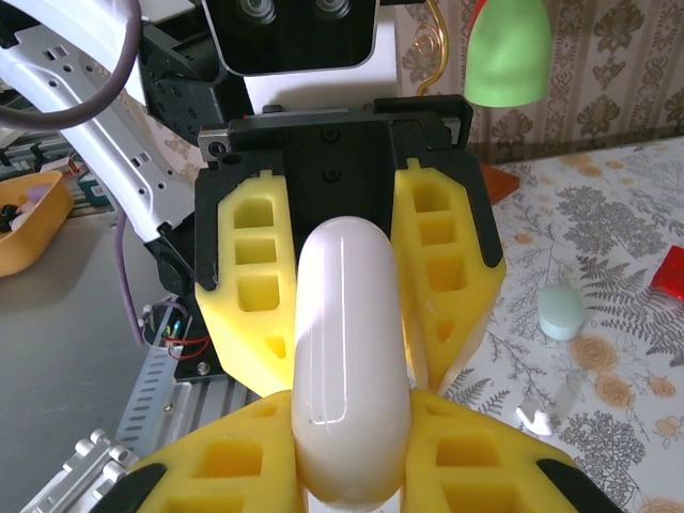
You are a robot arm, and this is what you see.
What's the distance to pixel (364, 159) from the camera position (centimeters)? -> 14cm
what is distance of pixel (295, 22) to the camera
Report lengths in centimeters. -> 10cm
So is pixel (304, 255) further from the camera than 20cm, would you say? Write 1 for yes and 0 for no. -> 0
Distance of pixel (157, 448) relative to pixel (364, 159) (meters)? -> 0.38m
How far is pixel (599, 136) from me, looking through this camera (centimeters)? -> 72cm
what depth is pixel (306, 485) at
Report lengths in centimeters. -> 7cm
